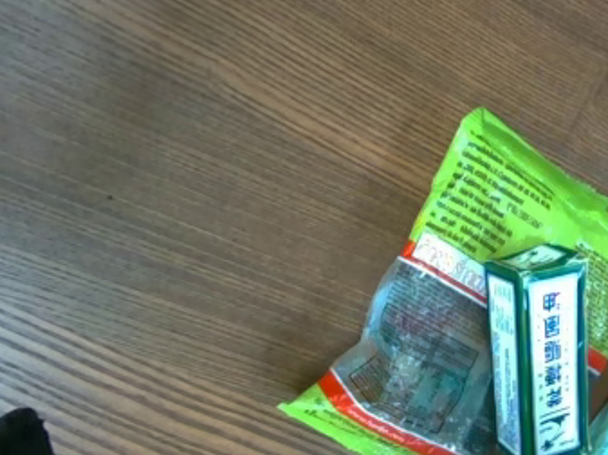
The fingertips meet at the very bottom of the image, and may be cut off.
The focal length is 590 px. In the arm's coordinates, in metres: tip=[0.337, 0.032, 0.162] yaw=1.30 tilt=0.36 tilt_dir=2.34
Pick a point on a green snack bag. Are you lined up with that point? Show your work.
Green snack bag: pixel (401, 401)
Where the gripper would land: (268, 251)
Gap right in the picture ≈ 0.054 m
Gap up in the picture ≈ -0.061 m
Picture right, in the arm's axes = (cos(yaw), sin(yaw)) = (cos(1.30), sin(1.30)) = (0.267, 0.964)
Picture up, in the arm's axes = (-sin(yaw), cos(yaw)) = (-0.964, 0.267)
Move = gap right × picture right + gap up × picture up = 0.054 × (0.267, 0.964) + (-0.061) × (-0.964, 0.267) = (0.073, 0.036) m
New position = tip + move = (0.337, 0.032) + (0.073, 0.036) = (0.410, 0.068) m
Length of the move = √(0.073² + 0.036²) = 0.081 m
Lined up (within 0.02 m)? 0.081 ≥ 0.02, so no
